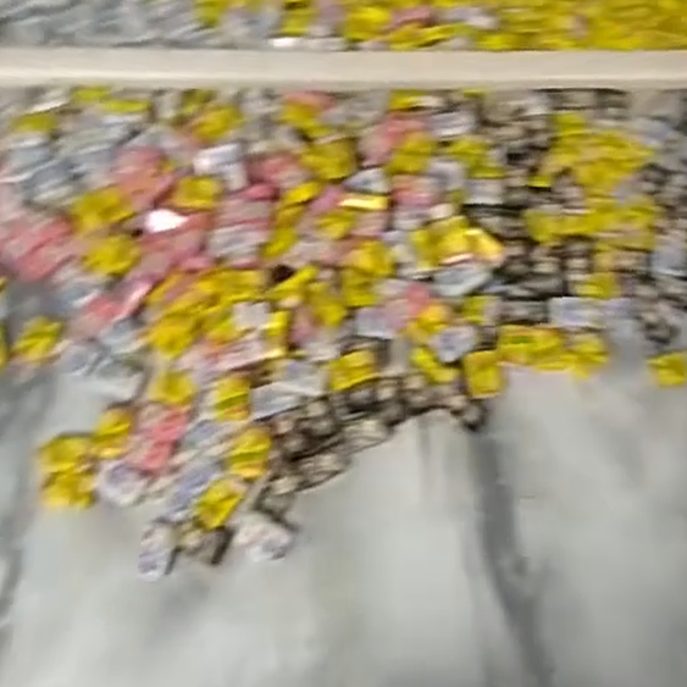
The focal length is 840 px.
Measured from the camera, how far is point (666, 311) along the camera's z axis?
51.3 centimetres

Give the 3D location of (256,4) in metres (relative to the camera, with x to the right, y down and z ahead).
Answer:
(-0.058, -0.227, 0.532)

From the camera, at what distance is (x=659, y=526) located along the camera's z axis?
0.483 meters

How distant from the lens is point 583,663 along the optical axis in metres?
0.469

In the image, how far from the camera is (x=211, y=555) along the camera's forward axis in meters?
0.479

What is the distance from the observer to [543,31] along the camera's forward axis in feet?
1.698

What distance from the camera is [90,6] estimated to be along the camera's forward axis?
1.737 ft

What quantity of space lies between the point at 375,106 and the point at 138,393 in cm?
23.1

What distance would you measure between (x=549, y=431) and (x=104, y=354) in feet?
0.870

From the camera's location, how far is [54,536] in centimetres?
48.3

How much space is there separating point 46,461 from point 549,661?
0.292 meters

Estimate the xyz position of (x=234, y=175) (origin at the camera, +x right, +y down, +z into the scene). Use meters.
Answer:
(-0.065, -0.104, 0.500)

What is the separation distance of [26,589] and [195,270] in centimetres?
19.1

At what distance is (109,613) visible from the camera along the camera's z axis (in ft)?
1.565

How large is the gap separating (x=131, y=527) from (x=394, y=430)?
0.153 m

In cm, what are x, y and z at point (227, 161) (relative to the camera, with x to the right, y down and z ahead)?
(-7.2, -11.5, 51.3)

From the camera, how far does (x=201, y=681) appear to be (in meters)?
0.470

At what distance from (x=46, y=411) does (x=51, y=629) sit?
113 millimetres
